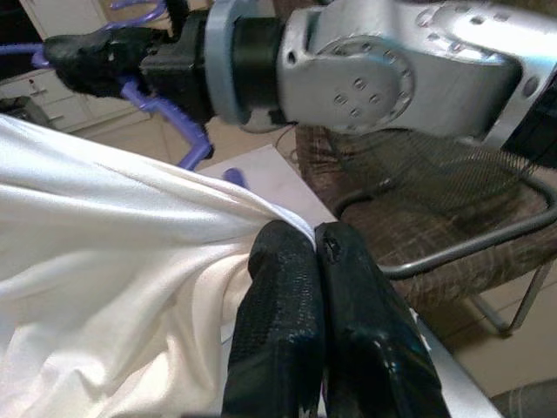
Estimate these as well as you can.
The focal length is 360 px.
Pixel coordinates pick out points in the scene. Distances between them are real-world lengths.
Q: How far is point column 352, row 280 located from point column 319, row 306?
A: About 0.8 cm
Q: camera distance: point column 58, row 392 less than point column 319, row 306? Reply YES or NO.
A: NO
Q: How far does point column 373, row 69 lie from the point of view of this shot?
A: About 15.3 cm
